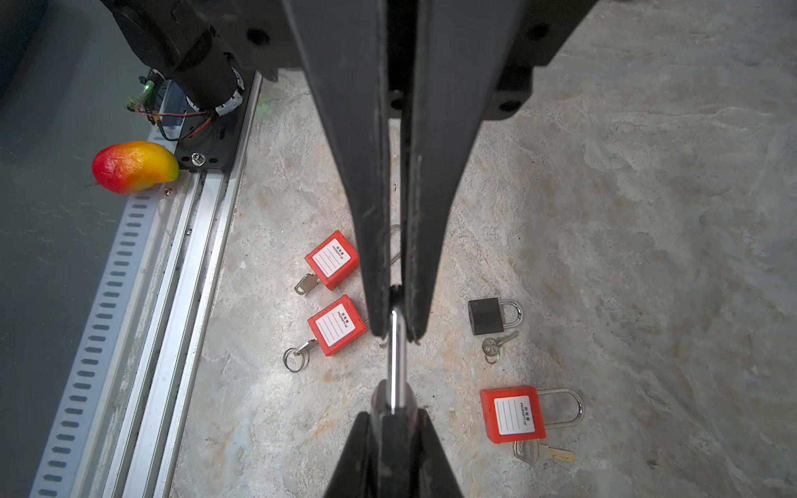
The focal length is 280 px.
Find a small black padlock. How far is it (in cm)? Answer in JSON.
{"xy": [485, 317], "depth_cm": 27.3}
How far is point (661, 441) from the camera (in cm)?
24.9
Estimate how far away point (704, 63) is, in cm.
34.2
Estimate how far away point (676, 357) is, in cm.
26.5
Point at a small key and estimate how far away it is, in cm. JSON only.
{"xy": [529, 450], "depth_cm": 25.3}
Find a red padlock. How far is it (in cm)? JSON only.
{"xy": [333, 260], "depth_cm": 28.6}
